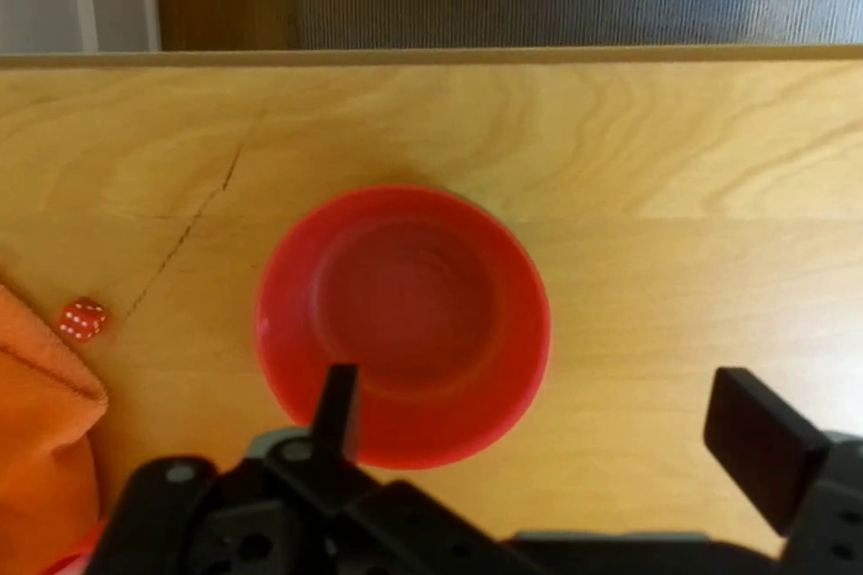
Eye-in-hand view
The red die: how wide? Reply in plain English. 2.0 centimetres
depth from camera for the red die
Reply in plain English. The depth is 31.2 centimetres.
